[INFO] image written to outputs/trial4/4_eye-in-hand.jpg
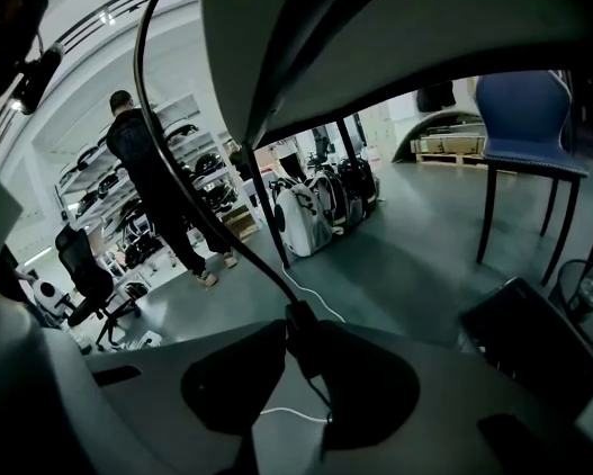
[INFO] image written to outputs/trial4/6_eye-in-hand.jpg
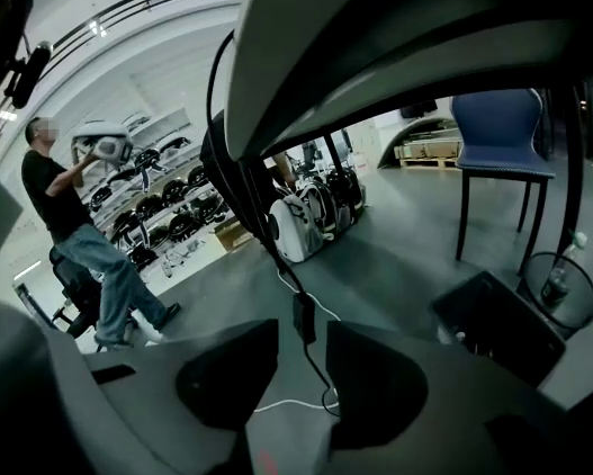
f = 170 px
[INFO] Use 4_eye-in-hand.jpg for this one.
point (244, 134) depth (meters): 0.55
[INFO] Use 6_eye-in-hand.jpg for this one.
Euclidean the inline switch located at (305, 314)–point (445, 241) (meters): 0.94
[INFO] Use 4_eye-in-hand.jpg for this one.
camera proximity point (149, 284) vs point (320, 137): point (149, 284)
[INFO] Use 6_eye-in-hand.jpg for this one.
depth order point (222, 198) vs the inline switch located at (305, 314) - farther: point (222, 198)
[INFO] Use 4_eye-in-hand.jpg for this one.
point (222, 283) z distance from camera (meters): 1.19
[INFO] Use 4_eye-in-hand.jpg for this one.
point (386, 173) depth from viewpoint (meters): 1.79
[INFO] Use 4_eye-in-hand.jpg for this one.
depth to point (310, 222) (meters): 0.94
